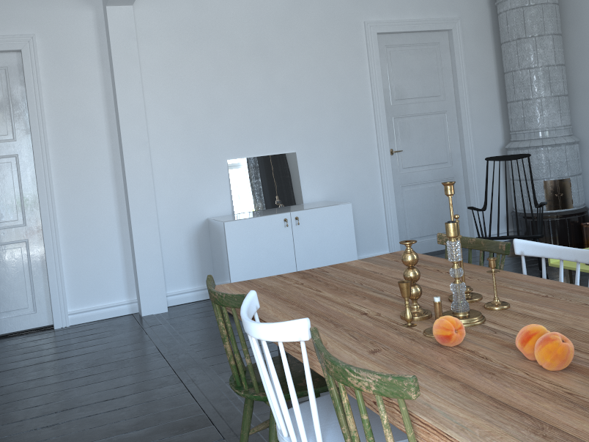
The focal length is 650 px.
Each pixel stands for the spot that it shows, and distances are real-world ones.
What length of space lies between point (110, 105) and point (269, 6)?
1791 mm

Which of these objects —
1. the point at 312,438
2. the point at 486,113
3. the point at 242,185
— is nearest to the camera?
the point at 312,438

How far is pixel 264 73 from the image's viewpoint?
19.8 ft

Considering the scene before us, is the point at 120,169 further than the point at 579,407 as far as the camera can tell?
Yes

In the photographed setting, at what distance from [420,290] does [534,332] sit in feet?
1.68

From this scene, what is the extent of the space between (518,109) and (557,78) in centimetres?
49

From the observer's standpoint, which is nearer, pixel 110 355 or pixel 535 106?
pixel 110 355

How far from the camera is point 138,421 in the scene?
133 inches

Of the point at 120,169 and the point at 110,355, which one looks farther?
the point at 120,169

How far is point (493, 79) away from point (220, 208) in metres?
3.40

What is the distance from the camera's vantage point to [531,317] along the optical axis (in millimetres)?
1993

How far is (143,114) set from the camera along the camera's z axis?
543 cm

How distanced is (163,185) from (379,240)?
7.47ft

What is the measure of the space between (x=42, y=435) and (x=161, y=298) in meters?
2.34

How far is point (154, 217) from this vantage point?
218 inches

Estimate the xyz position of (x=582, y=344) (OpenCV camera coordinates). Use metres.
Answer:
(0.74, 0.31, 1.73)

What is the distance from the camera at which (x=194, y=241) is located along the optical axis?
5892 millimetres

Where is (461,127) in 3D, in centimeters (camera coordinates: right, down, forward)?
(180, -101, 692)

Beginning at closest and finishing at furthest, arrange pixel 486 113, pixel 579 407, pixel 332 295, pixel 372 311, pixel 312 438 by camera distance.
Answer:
pixel 579 407 < pixel 312 438 < pixel 372 311 < pixel 332 295 < pixel 486 113

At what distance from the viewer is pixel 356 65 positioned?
6.40m

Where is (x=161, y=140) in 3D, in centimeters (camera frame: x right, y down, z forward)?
(-119, -72, 571)

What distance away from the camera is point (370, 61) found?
6428mm

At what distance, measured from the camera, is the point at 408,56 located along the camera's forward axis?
6.69m
